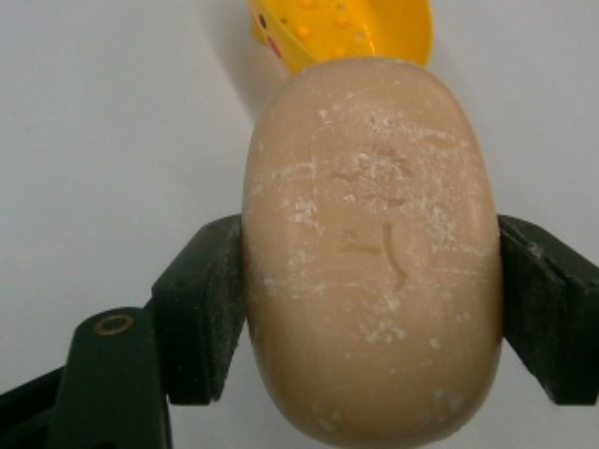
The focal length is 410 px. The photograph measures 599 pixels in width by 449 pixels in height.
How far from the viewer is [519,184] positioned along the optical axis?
7.67 inches

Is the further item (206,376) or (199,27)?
(199,27)

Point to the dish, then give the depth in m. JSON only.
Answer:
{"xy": [350, 28], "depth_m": 0.199}

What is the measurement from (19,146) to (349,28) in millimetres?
163

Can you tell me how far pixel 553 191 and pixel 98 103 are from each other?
0.23 meters

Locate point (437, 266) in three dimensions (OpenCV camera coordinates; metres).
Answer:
(0.025, 0.008, 0.073)

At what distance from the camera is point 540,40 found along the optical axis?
0.23 meters

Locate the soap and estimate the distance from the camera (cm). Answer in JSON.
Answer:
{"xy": [373, 253], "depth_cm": 7.3}

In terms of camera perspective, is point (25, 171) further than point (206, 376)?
Yes

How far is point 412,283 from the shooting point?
7.2 cm

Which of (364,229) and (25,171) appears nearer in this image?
(364,229)

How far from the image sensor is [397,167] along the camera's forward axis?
0.08 metres

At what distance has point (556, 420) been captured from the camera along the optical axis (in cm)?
15.6

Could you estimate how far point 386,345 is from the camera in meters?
0.07

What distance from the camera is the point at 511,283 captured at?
0.261ft

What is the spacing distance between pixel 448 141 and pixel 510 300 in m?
0.04

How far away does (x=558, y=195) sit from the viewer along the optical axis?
0.634 ft

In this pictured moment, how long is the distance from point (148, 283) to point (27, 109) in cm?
10.7

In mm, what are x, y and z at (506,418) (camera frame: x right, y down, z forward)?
(83, 78, 156)
